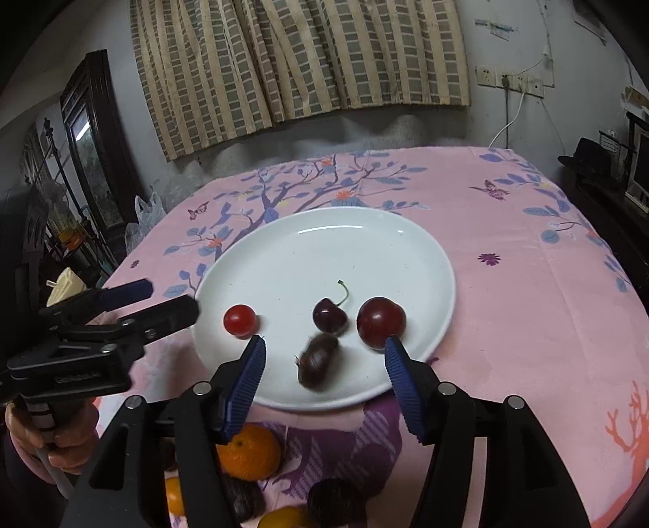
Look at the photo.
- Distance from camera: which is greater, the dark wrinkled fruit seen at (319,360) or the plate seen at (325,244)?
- The plate.
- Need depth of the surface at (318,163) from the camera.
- About 21.4 inches.
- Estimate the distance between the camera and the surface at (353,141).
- About 37.1 inches.
